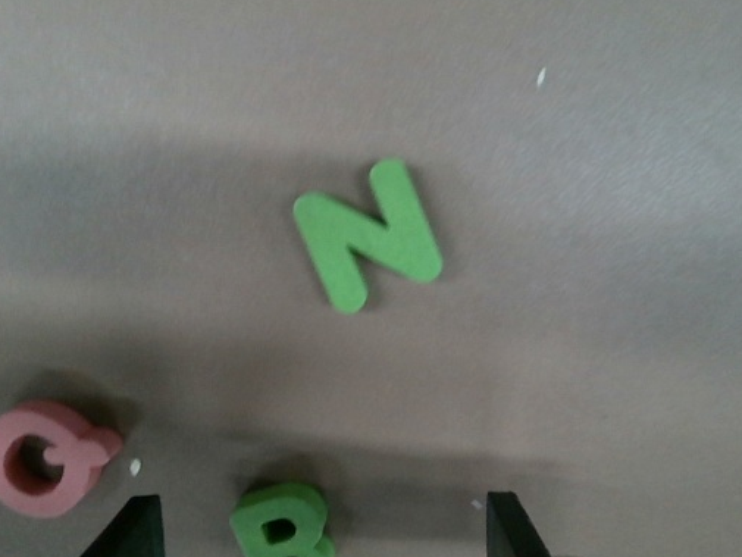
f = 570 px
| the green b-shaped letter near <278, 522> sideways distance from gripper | left 0.013 metres |
